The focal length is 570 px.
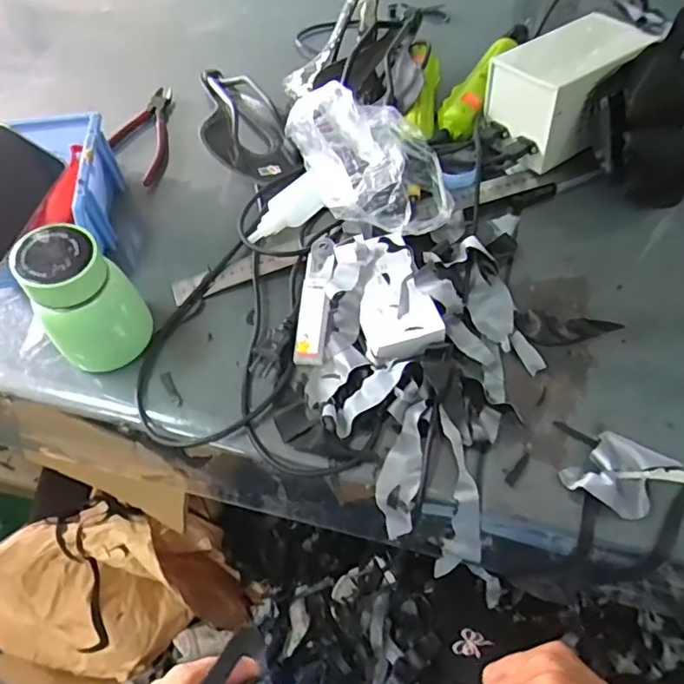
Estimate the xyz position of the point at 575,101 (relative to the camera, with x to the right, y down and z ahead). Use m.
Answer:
(0.227, -0.233, 0.555)

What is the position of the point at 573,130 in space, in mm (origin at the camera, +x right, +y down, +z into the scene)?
(235, -214, 581)

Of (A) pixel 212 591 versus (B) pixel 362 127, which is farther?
(A) pixel 212 591

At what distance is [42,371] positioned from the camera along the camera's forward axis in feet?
1.705

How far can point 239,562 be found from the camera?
1.002 metres

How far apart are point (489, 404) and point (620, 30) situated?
18.35 inches

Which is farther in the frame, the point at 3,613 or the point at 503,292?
the point at 3,613

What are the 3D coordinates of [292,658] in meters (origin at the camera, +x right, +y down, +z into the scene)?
(-0.081, 0.520, 0.941)

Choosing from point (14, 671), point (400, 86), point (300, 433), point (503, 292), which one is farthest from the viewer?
point (14, 671)

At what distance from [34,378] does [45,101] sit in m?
0.432

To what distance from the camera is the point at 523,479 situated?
1.492 feet

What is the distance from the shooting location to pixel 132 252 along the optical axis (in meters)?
0.680

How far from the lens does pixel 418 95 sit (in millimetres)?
620

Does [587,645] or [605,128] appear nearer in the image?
[605,128]

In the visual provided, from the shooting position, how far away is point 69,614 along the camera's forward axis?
1.007 meters

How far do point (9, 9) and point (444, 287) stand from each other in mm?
821

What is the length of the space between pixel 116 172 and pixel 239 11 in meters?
0.396

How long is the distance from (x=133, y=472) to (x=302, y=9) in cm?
71.7

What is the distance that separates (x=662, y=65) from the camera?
556mm

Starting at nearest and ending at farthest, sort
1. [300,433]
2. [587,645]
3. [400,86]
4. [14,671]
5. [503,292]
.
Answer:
[300,433]
[503,292]
[400,86]
[587,645]
[14,671]

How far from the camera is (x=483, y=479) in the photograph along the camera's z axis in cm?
45.7

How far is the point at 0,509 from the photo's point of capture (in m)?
1.335

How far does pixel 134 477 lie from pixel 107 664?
43.6cm
